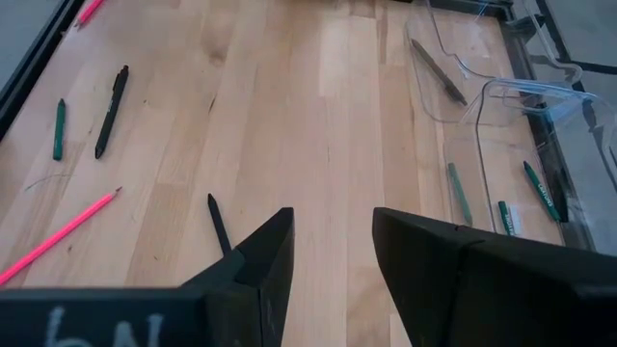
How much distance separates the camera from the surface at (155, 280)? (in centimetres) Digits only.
32.6
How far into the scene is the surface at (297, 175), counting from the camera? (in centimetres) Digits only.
40.0
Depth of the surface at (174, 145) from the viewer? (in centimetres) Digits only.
39.8
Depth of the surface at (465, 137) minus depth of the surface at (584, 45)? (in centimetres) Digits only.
-155.8
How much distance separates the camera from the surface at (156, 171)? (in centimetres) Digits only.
37.9
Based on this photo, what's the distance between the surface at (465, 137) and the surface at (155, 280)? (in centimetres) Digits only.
44.5
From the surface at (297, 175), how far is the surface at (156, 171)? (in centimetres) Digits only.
17.2
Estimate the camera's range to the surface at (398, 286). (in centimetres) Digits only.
8.8
